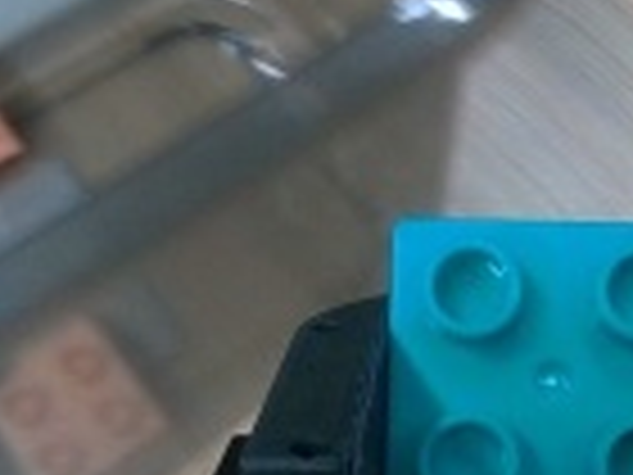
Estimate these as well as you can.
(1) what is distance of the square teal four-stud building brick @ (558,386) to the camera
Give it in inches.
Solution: Approx. 3.8 inches.
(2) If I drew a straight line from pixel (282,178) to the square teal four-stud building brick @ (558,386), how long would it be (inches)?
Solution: Approx. 2.3 inches.
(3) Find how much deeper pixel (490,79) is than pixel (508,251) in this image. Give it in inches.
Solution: Approx. 7.4 inches.
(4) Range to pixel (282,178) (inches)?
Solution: Approx. 5.5 inches.
